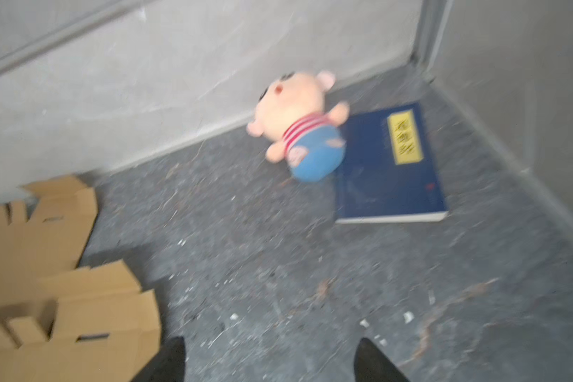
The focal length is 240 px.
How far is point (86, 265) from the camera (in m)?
0.426
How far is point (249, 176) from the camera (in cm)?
41.4
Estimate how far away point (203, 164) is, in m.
0.459
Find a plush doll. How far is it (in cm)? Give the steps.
Pixel: (293, 121)
Opposite edges: (274, 81), (336, 167)
Apparent span = sqrt((336 - 274)^2 + (167 - 81)^2) = 106 px
Actual span ≈ 15.2 cm
Depth = focal length * actual span / apparent span = 240 * 15.2 / 106 = 34.4 cm
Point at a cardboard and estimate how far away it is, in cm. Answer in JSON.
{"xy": [24, 374], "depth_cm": 35.9}
